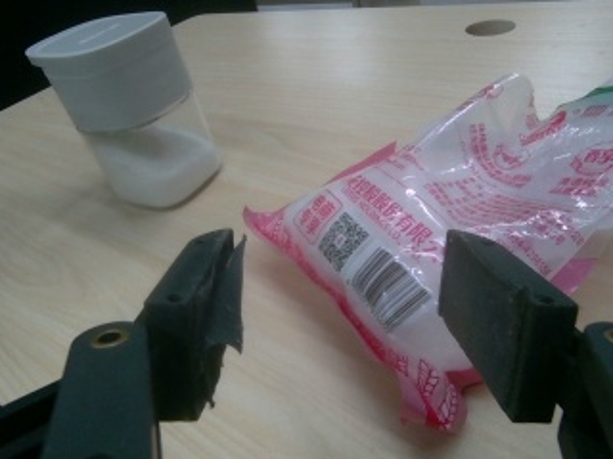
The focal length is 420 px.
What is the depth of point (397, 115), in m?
0.343
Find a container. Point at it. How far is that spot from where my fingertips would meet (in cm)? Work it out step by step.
Where the fingertips would meet: at (333, 253), depth ≈ 11.2 cm
Container: at (110, 62), depth ≈ 23.7 cm
Ahead = object depth - fingertip depth = 23.7 - 11.2 = 12.5 cm
Right of the fingertips ≈ -11.7 cm
Down from the fingertips ≈ -10.2 cm
Straight-line distance = sqrt(ahead^2 + right^2 + down^2) = sqrt(12.5^2 + (-11.7)^2 + (-10.2)^2) = 19.9 cm
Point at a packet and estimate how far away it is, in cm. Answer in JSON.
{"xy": [508, 176], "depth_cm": 19.6}
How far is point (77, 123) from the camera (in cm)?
27.3
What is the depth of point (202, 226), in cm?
28.2
